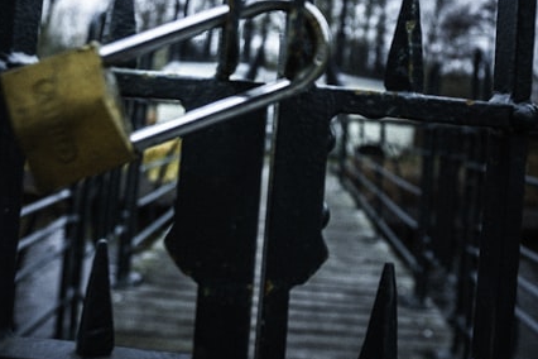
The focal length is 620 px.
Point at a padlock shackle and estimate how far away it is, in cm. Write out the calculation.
Position in the image: (235, 99)
Edges: (104, 63), (328, 33)
Size in the image = √((328 - 104)² + (63 - 33)²) = 226 px
Actual size ≈ 7.3 cm
Depth = focal length · actual size / size in the image = 620 · 7.3 / 226 = 20.0 cm
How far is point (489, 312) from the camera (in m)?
0.266
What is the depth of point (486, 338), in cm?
26.6
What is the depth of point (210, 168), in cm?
24.2
